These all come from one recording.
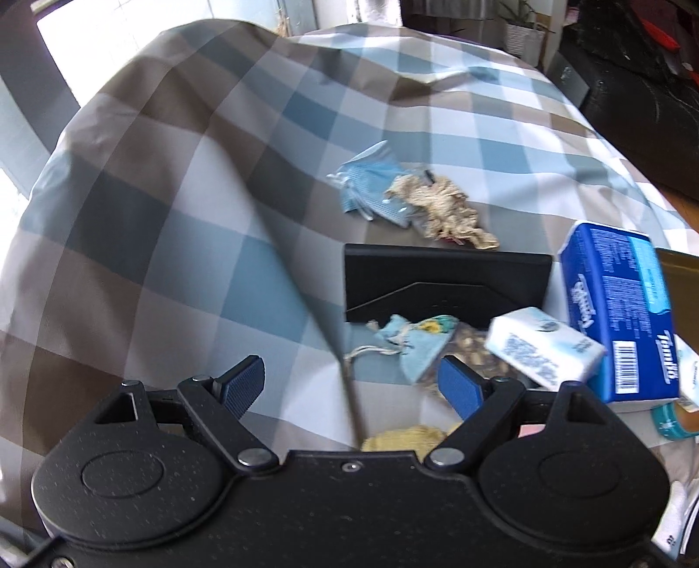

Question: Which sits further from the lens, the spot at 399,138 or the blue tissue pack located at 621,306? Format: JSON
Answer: {"estimate": "spot at 399,138"}

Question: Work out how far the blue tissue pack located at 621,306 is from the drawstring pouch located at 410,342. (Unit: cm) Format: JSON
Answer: {"estimate_cm": 16.6}

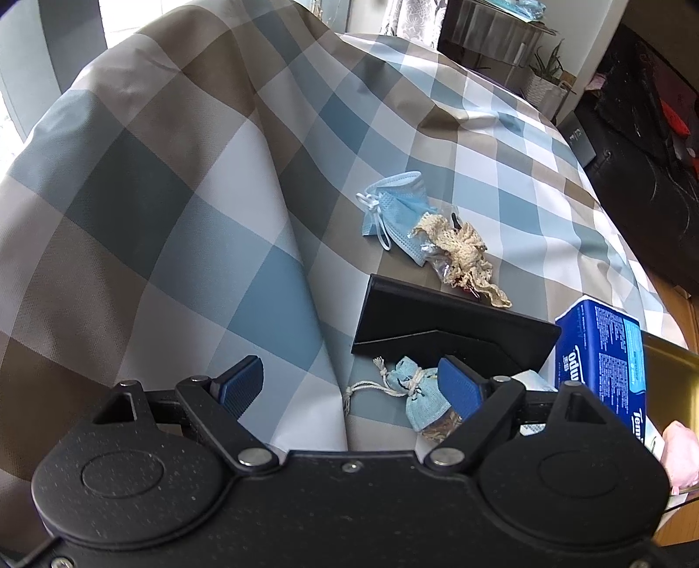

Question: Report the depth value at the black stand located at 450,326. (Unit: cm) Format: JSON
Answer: {"estimate_cm": 22.8}

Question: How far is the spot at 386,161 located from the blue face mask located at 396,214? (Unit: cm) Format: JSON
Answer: {"estimate_cm": 11.0}

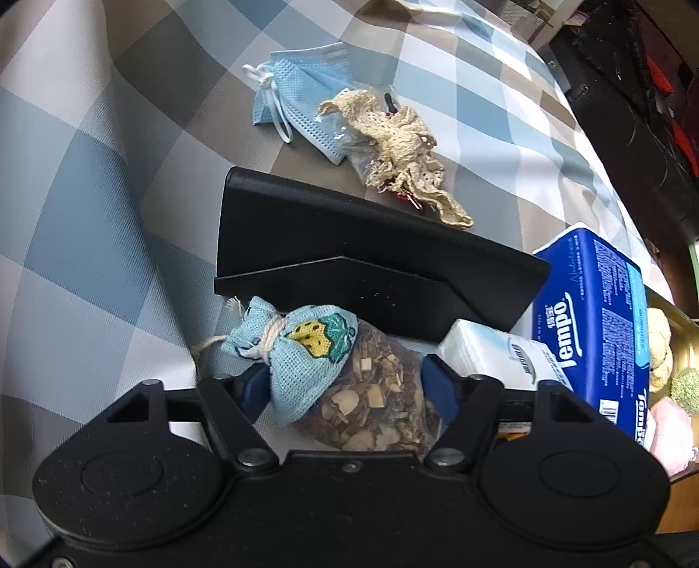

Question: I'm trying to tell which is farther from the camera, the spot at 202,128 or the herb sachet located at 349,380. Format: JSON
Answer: {"estimate": "spot at 202,128"}

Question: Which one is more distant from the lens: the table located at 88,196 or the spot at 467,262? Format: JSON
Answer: {"estimate": "spot at 467,262"}

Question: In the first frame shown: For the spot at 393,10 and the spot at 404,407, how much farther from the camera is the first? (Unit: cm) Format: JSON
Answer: {"estimate_cm": 36.8}

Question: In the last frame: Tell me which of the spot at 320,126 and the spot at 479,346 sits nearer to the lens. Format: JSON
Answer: {"estimate": "spot at 479,346"}

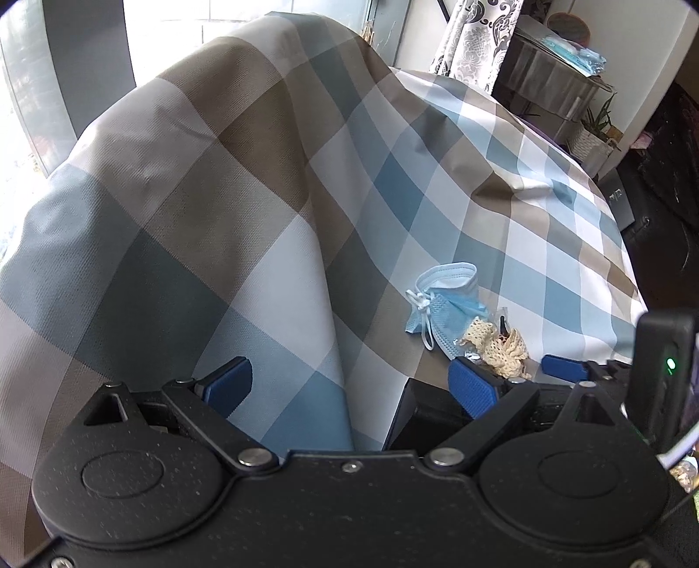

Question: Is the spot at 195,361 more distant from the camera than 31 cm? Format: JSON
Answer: {"estimate": false}

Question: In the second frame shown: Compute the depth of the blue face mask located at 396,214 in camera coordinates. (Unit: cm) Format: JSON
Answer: {"estimate_cm": 28.2}

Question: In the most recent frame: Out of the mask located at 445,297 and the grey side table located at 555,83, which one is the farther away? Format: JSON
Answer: {"estimate": "grey side table"}

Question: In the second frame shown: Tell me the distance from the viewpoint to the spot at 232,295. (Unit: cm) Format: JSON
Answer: {"estimate_cm": 19.4}

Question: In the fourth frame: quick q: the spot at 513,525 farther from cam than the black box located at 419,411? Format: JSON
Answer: {"estimate": false}

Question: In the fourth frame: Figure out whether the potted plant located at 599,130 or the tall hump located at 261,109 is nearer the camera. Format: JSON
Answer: {"estimate": "tall hump"}

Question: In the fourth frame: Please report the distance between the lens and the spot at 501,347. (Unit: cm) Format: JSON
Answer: {"estimate_cm": 25.0}

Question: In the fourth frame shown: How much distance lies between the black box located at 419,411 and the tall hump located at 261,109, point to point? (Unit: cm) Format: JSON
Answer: {"estimate_cm": 20.6}

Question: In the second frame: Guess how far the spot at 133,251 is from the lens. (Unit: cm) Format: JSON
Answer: {"estimate_cm": 14.1}

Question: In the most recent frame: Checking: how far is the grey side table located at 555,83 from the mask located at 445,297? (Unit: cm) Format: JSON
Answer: {"estimate_cm": 68.7}

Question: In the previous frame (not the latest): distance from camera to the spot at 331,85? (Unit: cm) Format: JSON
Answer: {"estimate_cm": 17.3}

